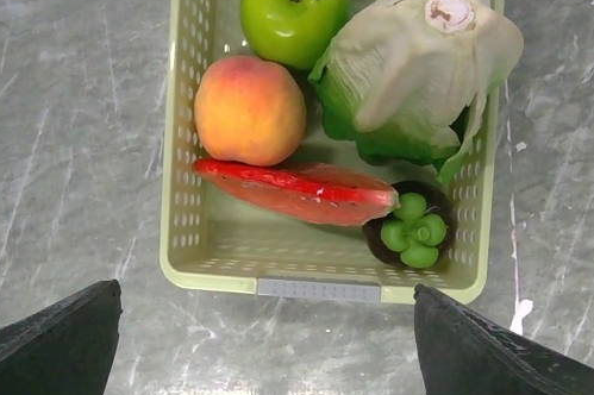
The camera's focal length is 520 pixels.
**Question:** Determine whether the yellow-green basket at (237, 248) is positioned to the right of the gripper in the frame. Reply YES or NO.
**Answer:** NO

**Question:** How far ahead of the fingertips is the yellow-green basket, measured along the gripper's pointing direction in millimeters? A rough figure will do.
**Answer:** 173

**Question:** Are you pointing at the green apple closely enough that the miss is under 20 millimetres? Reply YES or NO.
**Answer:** NO

